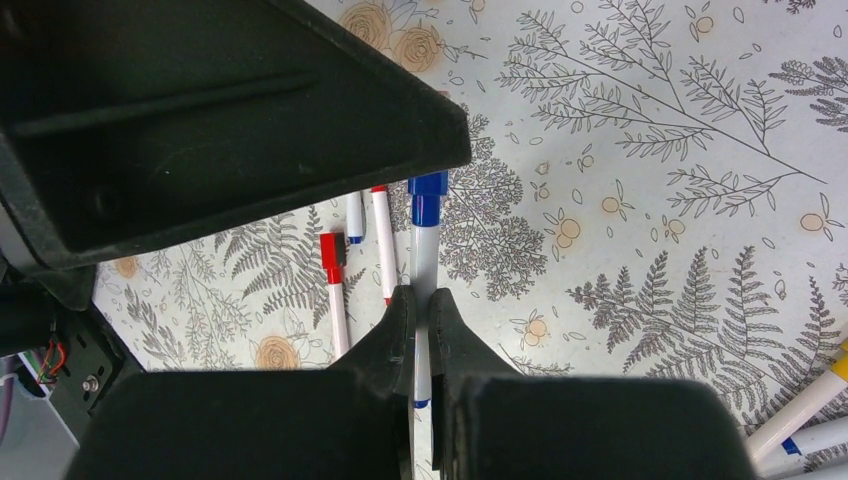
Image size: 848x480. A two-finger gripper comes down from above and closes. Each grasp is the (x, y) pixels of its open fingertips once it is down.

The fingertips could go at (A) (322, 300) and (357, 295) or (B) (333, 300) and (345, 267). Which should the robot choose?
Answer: A

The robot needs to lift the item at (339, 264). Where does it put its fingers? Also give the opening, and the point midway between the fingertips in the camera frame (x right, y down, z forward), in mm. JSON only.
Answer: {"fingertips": [[319, 288], [357, 287]], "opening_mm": 30, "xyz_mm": [-61, 29, 292]}

